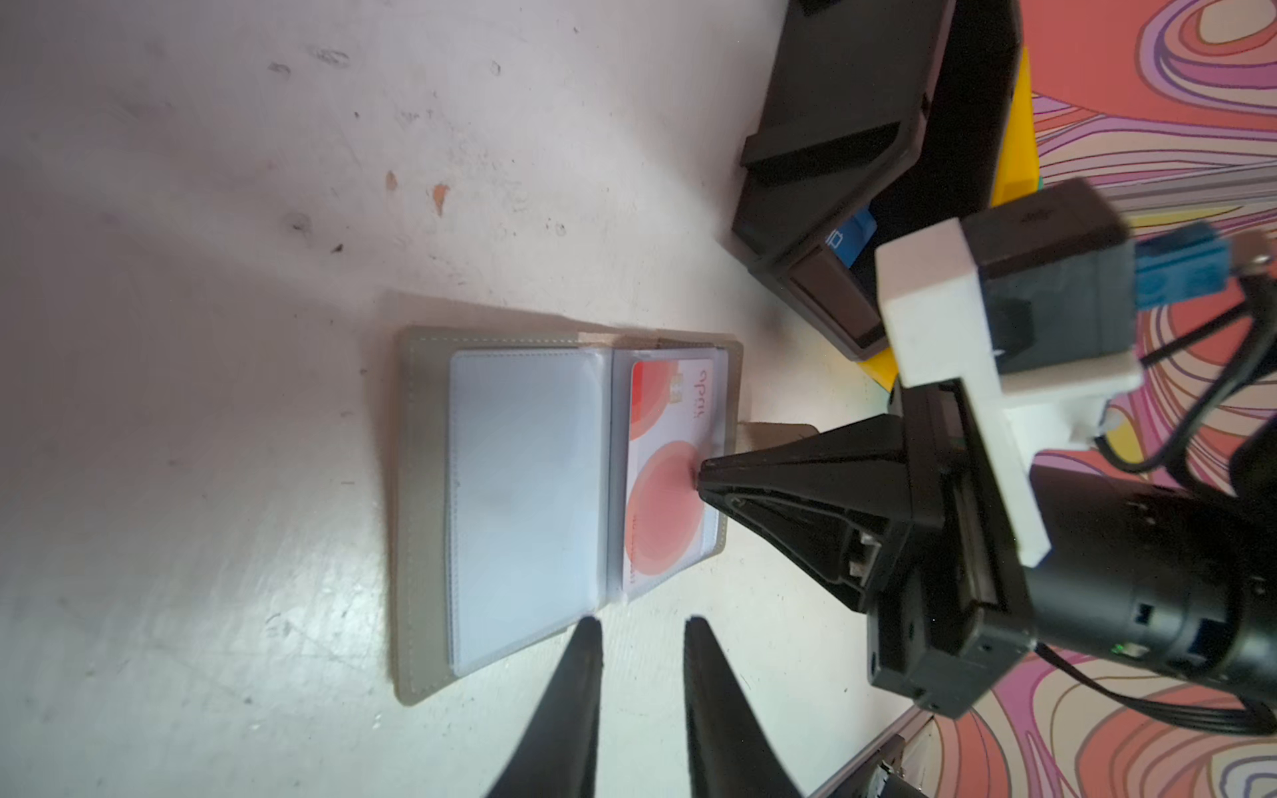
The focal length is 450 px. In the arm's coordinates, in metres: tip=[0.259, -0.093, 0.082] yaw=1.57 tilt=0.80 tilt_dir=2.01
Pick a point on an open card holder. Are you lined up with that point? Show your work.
Open card holder: at (414, 519)
Spot straight below the gripper: (489, 535)
Error right in the picture: about -0.021 m
Error up in the picture: about 0.011 m
Picture right, in the arm's axes = (cos(yaw), sin(yaw)) = (cos(1.57), sin(1.57)) = (0.001, 1.000)
Picture up, in the arm's axes = (-sin(yaw), cos(yaw)) = (-1.000, 0.001)
Move = error right * picture right + error up * picture up = -0.021 * (0.001, 1.000) + 0.011 * (-1.000, 0.001) = (-0.011, -0.021) m
Target = tip + move = (0.259, -0.093) + (-0.011, -0.021) = (0.248, -0.114) m
Length of the move = sqrt((-0.011)^2 + (-0.021)^2) = 0.024 m
Lined up (within 0.02 m)? 0.024 >= 0.02, so no
